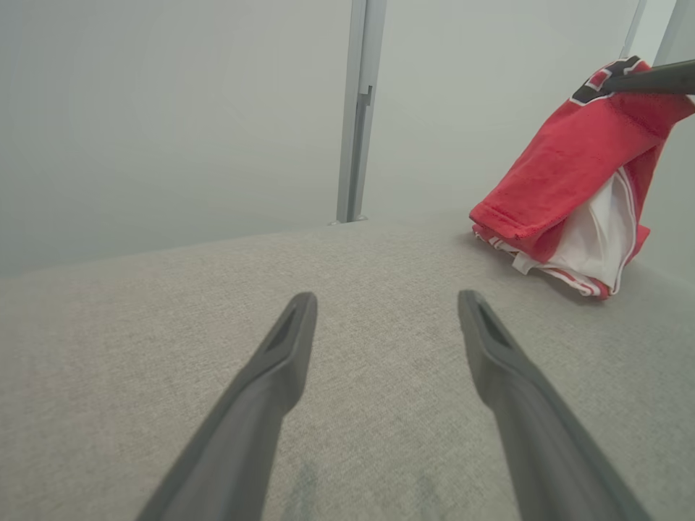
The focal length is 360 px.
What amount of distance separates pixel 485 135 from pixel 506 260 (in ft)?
2.12

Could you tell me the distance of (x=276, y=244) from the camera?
0.33 m

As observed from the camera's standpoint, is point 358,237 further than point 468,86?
No

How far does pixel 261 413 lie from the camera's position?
0.07 metres

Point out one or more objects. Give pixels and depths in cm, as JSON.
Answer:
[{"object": "garment", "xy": [567, 181], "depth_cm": 28.8}]

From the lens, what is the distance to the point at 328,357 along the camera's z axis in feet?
0.64

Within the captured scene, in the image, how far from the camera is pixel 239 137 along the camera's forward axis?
0.57 m

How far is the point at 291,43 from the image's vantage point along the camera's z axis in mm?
559

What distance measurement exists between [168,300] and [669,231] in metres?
1.33

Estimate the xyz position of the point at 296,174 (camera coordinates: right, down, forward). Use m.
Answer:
(-0.088, -0.152, 0.648)

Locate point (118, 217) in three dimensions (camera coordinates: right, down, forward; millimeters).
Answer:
(-312, -59, 524)

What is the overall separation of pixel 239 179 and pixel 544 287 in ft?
1.59

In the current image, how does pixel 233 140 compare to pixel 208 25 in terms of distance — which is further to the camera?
pixel 233 140

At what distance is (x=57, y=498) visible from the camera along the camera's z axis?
12.7cm

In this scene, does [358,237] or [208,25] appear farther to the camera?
[208,25]

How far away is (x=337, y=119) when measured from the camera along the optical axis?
25.60 inches

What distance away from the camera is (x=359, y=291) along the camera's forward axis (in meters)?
0.26

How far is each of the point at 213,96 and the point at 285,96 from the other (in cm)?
11.0
